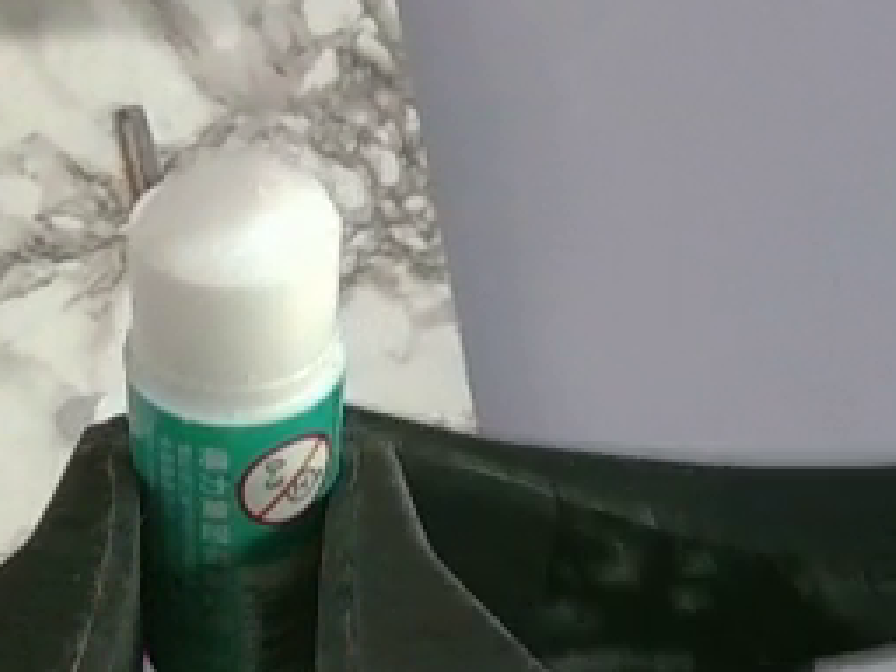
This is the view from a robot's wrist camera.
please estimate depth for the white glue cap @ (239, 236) I'd estimate 10.8 cm.
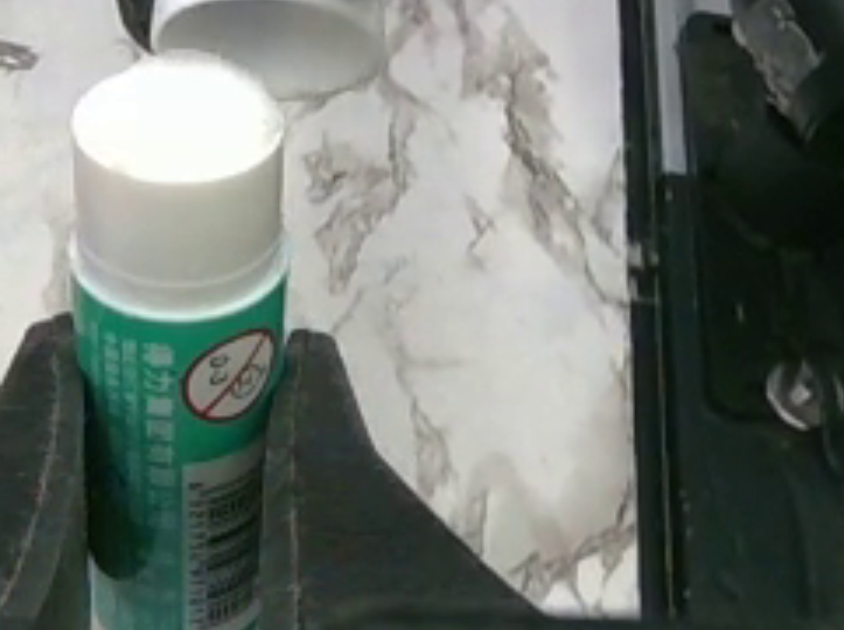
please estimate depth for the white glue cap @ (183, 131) I'd estimate 10.9 cm.
